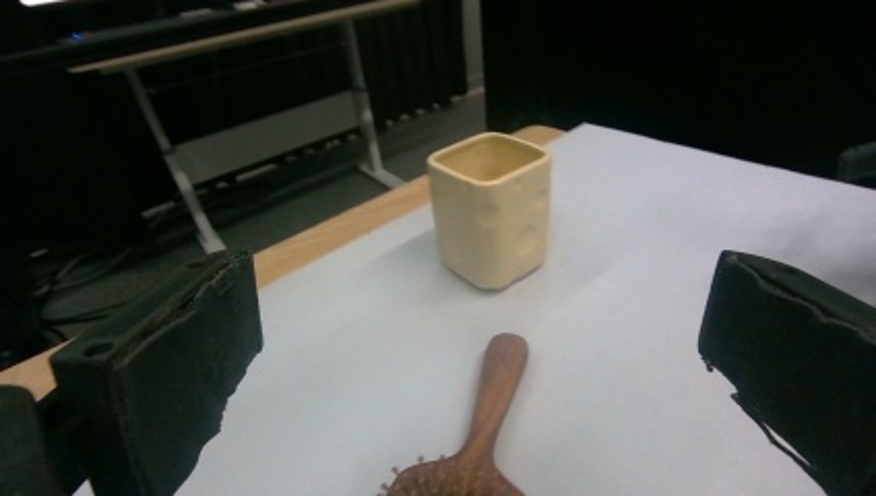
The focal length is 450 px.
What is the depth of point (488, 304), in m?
0.388
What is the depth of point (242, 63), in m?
1.607
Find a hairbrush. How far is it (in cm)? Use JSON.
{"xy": [463, 474], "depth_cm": 24.7}
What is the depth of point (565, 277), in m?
0.405
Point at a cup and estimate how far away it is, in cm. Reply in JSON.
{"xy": [476, 242], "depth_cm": 36.5}
